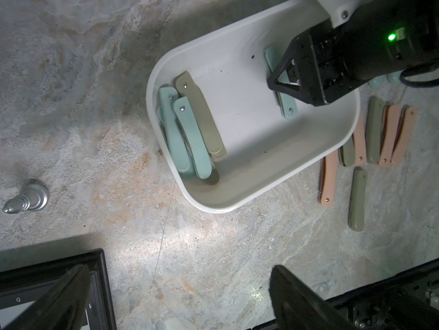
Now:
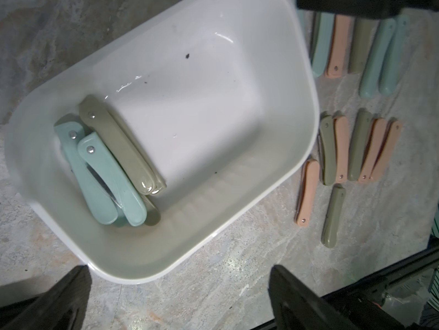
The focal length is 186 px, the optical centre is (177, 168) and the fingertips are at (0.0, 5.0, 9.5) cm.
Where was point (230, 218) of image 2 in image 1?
[266, 186]
